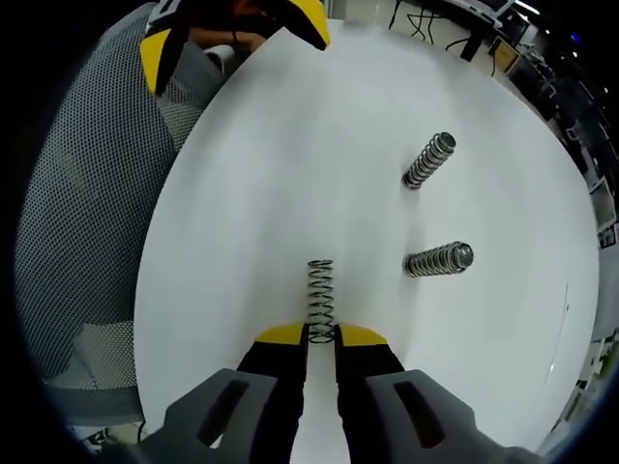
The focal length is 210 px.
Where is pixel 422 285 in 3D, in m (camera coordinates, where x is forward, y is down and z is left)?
(0.131, 0.036, -0.075)

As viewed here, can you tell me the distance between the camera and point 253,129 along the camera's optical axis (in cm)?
15.8

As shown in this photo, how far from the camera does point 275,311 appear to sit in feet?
0.414

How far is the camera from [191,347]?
0.384 feet

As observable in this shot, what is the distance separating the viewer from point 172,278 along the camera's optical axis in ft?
0.421

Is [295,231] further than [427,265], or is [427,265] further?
[295,231]

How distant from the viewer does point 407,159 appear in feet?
0.505

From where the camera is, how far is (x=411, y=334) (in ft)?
0.405

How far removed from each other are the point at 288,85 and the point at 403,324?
245 mm

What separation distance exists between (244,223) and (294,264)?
0.046m

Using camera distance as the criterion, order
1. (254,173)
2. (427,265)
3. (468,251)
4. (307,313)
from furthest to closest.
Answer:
1. (254,173)
2. (307,313)
3. (427,265)
4. (468,251)

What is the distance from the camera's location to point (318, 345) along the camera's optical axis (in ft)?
0.402

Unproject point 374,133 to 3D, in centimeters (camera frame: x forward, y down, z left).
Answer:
(15.9, -9.0, -5.0)

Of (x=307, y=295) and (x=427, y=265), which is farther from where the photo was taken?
(x=307, y=295)

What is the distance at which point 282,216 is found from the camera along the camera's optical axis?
141mm

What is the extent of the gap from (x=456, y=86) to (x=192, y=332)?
0.431 m

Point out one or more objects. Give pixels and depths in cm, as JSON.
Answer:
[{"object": "spring", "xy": [319, 294], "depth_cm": 12.9}]

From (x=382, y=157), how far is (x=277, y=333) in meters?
0.148
